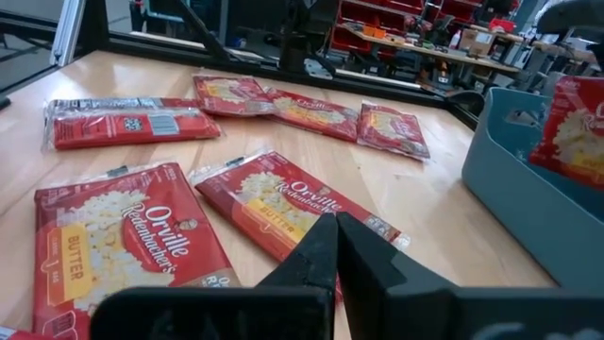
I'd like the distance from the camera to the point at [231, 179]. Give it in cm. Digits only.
28.0
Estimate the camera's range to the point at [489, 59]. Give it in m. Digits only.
3.121
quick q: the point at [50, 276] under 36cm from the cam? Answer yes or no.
Yes
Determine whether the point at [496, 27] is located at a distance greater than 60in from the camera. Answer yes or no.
Yes
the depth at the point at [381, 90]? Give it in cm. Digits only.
63.4
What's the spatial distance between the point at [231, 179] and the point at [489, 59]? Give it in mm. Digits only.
3658
